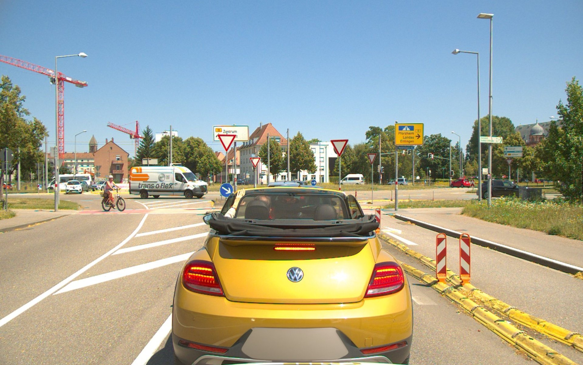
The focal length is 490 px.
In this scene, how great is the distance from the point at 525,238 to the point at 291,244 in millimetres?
10630

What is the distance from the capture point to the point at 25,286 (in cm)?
747

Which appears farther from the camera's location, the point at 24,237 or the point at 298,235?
the point at 24,237

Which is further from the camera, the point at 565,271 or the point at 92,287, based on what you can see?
the point at 565,271

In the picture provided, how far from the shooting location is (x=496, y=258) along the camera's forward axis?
33.1 ft

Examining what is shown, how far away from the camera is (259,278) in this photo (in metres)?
3.29

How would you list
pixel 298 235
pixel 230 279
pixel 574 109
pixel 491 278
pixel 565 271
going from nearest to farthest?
pixel 230 279, pixel 298 235, pixel 491 278, pixel 565 271, pixel 574 109

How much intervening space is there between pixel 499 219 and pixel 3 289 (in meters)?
14.7

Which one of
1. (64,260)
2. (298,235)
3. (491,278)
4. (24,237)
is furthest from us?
(24,237)

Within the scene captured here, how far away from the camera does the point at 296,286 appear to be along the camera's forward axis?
3.20 m

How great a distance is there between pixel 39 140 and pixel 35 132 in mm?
1269

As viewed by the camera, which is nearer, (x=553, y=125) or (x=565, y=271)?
(x=565, y=271)

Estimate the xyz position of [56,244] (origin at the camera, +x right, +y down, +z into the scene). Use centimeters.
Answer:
(-619, 160, 1264)

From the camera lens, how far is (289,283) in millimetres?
3332

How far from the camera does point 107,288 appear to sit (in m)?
7.15

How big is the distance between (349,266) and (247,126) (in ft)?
74.0

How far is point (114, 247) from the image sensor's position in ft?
38.6

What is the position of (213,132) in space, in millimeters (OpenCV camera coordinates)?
(-4219, -2262, 24867)

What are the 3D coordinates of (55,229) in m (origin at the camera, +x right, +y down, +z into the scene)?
(-8.57, 1.69, 17.43)

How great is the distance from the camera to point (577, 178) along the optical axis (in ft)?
75.7

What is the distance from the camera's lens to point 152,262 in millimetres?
9342

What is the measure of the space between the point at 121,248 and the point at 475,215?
44.5 feet

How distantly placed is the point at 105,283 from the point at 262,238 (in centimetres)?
502
